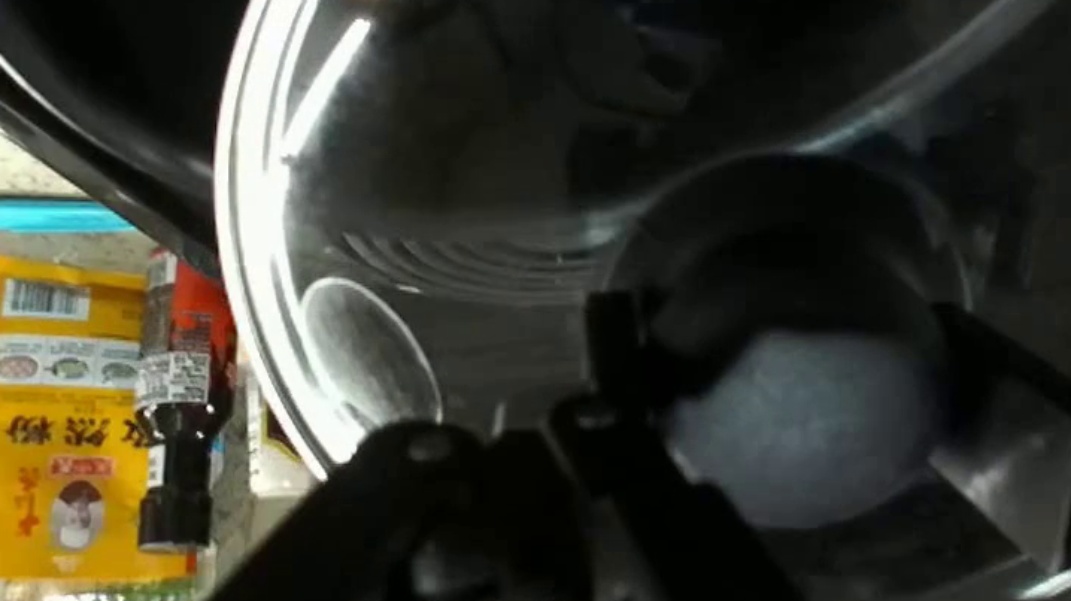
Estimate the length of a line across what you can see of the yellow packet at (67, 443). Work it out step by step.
Real span ≈ 16.6 cm
Endpoints: (64, 578), (72, 267)
Span in the image = sqrt((72 - 64)^2 + (578 - 267)^2) = 311 px
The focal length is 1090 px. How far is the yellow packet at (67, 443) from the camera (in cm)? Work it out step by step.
Distance from the camera = focal length * real span / span in the image = 1090 * 16.6 / 311 = 58.2 cm
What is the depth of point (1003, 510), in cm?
13.7
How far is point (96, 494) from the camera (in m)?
0.567
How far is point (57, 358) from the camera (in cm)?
58.3
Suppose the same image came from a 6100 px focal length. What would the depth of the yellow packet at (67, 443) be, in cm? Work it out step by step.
Distance from the camera = focal length * real span / span in the image = 6100 * 16.6 / 311 = 325.6 cm
